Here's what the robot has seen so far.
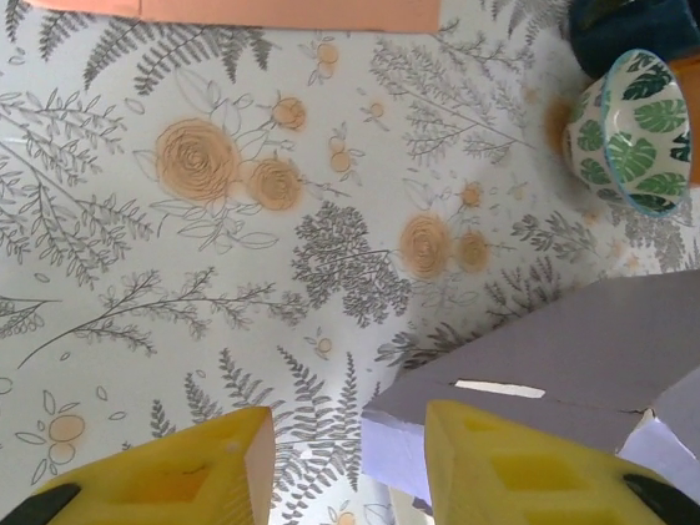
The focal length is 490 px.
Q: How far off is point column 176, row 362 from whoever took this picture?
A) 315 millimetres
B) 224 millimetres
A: B)
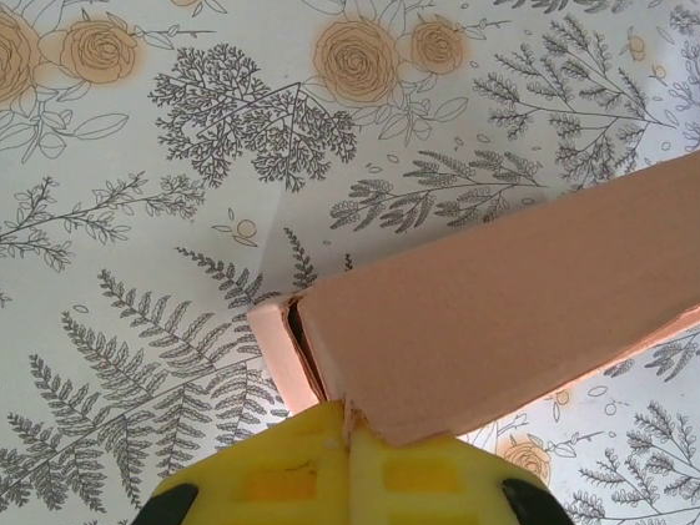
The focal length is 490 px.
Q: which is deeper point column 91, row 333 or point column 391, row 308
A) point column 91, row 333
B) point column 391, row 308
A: A)
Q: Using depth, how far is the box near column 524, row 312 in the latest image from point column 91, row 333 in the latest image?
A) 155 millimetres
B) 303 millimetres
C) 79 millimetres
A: A)
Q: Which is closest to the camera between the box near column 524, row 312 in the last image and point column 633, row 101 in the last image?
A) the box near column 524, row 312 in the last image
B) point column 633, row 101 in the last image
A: A)
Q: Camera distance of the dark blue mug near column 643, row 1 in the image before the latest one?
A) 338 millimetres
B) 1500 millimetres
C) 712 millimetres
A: A)
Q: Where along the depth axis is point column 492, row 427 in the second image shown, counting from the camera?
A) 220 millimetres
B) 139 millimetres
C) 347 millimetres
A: A)
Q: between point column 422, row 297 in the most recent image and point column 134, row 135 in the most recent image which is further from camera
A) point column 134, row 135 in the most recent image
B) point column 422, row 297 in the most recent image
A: A)
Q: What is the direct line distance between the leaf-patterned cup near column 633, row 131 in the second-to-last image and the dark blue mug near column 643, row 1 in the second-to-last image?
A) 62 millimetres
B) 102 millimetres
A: B)
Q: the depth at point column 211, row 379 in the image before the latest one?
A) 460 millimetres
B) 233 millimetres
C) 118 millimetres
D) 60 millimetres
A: B)
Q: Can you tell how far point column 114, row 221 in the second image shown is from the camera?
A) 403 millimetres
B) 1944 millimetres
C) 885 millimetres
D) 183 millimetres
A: D)
